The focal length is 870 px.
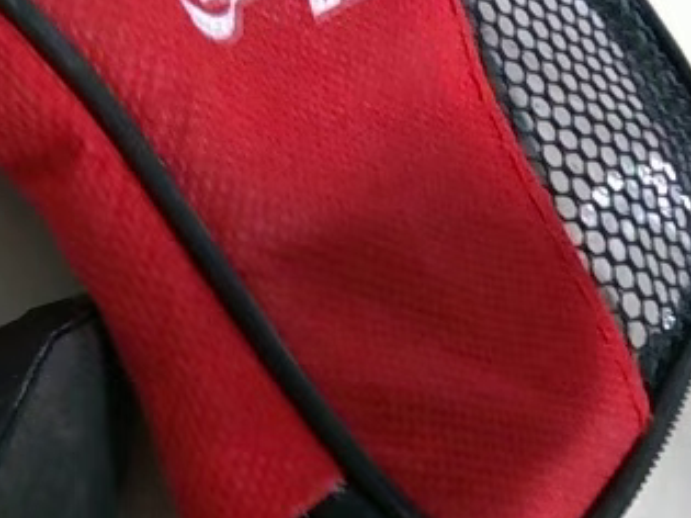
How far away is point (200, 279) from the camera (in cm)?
8.5

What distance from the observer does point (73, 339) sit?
76mm

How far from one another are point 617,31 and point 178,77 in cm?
9.1

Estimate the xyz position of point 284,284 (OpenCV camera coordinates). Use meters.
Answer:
(-0.007, 0.003, 0.094)

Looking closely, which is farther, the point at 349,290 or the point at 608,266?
the point at 608,266

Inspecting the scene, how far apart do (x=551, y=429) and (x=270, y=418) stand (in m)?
0.043

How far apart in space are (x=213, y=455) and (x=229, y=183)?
28mm

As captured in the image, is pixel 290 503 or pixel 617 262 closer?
pixel 290 503

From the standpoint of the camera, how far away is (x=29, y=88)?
0.079 metres

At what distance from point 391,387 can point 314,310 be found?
0.013 metres

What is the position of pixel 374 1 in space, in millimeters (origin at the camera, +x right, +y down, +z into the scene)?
(4, -35, 118)

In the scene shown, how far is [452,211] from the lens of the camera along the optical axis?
11.5 cm

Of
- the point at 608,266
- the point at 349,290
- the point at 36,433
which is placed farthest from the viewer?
the point at 608,266

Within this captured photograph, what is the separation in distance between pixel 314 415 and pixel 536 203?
51mm

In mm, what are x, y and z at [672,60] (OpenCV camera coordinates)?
(59, -36, 155)

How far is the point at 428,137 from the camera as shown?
0.116 metres

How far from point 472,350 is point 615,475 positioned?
0.027 m

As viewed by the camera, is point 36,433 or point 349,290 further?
point 349,290

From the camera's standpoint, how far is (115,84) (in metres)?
0.084

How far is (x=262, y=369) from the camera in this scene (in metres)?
0.087

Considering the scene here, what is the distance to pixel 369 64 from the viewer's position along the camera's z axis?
11.4 cm

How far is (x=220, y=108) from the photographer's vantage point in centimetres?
9.4

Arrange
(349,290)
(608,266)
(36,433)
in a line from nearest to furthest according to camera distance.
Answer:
(36,433) < (349,290) < (608,266)
